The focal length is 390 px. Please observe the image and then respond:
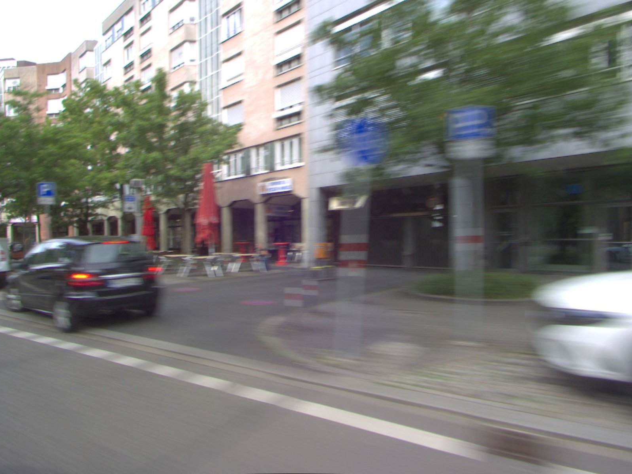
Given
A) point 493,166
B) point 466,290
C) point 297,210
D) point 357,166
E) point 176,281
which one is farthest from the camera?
point 297,210

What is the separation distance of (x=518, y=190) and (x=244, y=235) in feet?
54.5

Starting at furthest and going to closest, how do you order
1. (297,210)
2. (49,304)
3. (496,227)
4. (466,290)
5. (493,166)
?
(297,210) > (496,227) > (493,166) > (466,290) > (49,304)

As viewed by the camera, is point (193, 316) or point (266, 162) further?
point (266, 162)

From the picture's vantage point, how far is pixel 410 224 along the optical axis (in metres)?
18.5

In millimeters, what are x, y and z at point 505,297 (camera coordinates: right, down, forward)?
(4143, 1276, 8762)

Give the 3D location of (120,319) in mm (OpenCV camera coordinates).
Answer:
(-3801, 1535, 7282)

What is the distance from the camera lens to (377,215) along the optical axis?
771 inches

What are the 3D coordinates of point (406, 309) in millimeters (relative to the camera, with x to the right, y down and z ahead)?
(1899, 1472, 8283)

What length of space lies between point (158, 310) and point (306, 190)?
12372 mm

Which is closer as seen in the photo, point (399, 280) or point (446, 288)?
point (446, 288)

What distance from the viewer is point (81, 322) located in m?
7.01

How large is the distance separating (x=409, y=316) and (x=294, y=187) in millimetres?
12954

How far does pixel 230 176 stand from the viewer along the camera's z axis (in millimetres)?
24473

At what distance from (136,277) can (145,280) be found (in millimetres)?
179

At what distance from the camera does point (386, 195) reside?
1933 centimetres

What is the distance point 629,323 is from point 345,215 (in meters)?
17.4

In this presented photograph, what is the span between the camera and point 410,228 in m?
18.5

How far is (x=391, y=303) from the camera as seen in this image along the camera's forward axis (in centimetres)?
910

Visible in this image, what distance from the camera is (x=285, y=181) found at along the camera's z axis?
19816mm

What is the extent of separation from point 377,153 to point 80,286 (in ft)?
16.9

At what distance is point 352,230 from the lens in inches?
809

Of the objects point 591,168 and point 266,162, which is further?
point 266,162
